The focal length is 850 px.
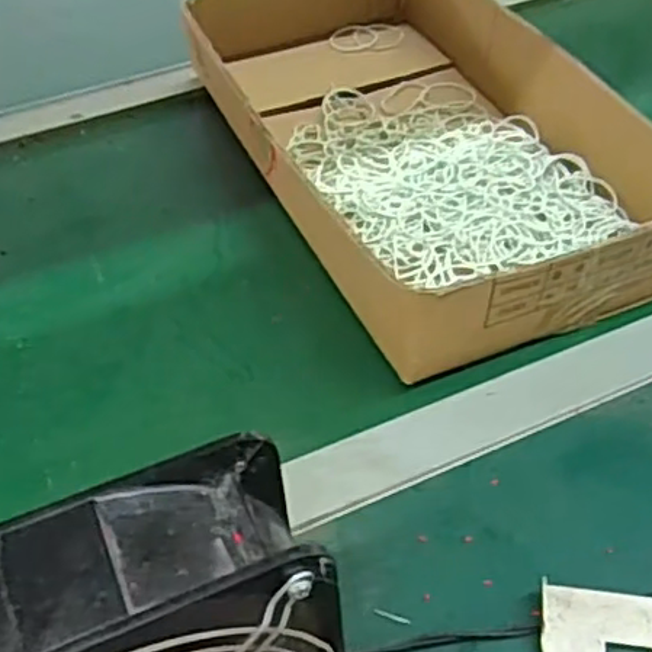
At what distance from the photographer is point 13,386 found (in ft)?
1.717

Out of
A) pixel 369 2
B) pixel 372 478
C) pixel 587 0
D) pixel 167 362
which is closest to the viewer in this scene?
pixel 372 478

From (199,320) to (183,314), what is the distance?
1.4 centimetres

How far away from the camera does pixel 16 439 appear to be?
19.31 inches

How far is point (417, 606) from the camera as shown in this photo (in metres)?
0.390

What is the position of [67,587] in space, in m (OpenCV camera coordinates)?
(-0.074, 0.075, 0.242)

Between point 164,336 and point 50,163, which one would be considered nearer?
point 164,336

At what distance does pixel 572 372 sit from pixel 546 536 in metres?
0.119

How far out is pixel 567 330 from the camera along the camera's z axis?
1.722 ft

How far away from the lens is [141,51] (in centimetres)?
94.8

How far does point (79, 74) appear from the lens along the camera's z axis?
0.923 metres

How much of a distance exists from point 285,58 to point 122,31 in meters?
0.266

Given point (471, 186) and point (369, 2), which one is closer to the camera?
point (471, 186)

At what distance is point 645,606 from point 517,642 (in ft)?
0.204

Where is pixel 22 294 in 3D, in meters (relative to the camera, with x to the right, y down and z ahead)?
(-0.209, -0.022, 0.588)

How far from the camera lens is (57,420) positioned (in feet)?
1.646

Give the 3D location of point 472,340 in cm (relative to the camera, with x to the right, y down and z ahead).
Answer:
(8.4, 0.8, 48.2)

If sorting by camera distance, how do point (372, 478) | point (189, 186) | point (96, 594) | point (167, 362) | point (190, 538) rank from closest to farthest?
point (96, 594) < point (190, 538) < point (372, 478) < point (167, 362) < point (189, 186)

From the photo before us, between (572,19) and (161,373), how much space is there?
0.615 metres

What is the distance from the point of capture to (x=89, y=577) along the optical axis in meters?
0.243

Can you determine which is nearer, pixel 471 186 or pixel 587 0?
pixel 471 186

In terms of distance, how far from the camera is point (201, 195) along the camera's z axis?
2.162 feet

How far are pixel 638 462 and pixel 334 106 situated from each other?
407mm
